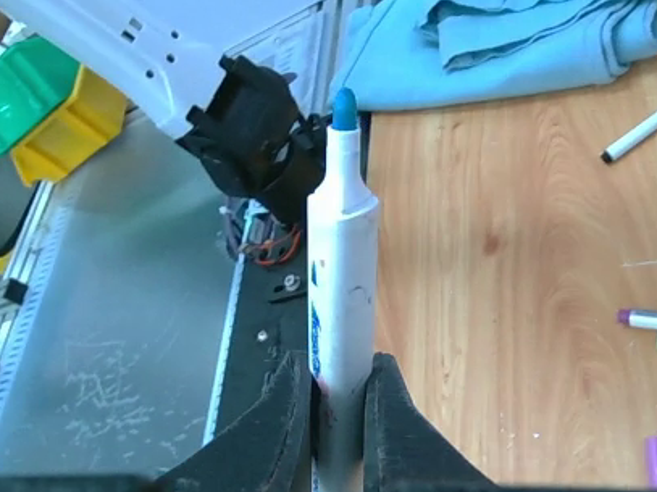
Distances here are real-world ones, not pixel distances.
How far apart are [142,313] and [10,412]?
20.8 centimetres

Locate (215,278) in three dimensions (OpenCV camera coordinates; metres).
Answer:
(-0.108, 0.032, 0.615)

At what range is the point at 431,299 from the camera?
1.487 feet

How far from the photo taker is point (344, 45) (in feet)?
2.28

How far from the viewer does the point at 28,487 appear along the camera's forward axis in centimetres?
3.4

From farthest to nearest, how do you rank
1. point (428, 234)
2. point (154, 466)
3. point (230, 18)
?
1. point (230, 18)
2. point (154, 466)
3. point (428, 234)

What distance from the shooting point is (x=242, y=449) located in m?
0.09

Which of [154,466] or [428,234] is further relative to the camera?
[154,466]

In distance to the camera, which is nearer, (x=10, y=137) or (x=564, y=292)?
(x=564, y=292)

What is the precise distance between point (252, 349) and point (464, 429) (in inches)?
8.30

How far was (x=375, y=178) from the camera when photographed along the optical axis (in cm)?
55.7

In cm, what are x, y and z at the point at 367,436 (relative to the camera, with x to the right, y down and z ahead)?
(0.6, 2.8, 9.2)

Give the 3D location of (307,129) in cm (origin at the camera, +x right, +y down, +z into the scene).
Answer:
(-1.8, -10.3, 57.0)

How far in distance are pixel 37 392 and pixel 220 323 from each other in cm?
26.7

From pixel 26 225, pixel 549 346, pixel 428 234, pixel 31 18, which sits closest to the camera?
pixel 549 346

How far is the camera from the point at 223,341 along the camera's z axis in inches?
22.06

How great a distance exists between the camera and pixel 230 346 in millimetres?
551

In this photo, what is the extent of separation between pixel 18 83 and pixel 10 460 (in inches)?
18.04

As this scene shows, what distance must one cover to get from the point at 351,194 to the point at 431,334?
34.6 cm

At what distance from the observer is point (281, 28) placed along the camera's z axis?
79.6 cm

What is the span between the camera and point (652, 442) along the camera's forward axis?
31.0 cm

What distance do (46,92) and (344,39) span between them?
1.315 feet

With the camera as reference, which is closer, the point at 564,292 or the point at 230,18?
the point at 564,292
